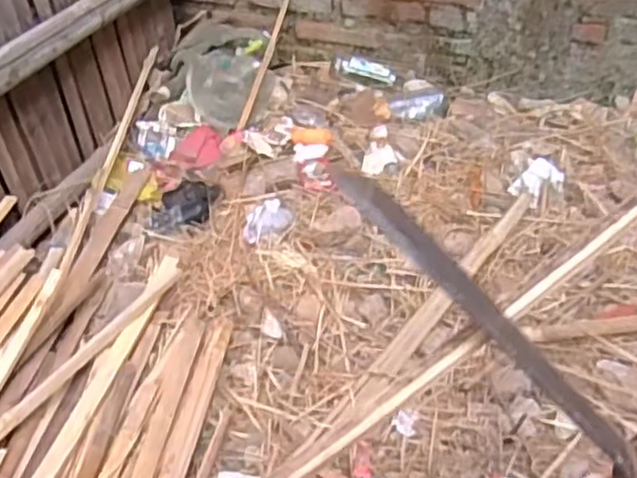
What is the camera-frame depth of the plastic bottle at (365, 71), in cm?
159.8
